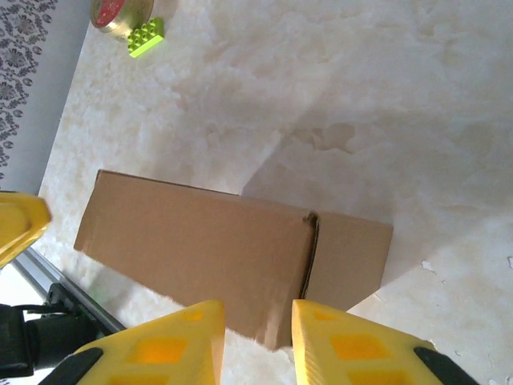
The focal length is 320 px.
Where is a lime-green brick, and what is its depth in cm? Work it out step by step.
Location: (143, 38)
Opposite edges: (128, 48), (163, 25)
Size in the image = sqrt((163 - 128)^2 + (48 - 25)^2) = 42 px
Physical size ≈ 6.2 cm
Distance = focal length * physical size / size in the image = 320 * 6.2 / 42 = 47.2 cm
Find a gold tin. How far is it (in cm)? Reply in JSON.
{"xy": [115, 16], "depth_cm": 44.0}
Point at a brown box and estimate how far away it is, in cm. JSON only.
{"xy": [196, 245], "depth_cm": 14.5}
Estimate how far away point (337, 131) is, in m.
0.28
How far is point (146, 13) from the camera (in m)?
0.46
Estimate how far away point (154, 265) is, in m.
0.16
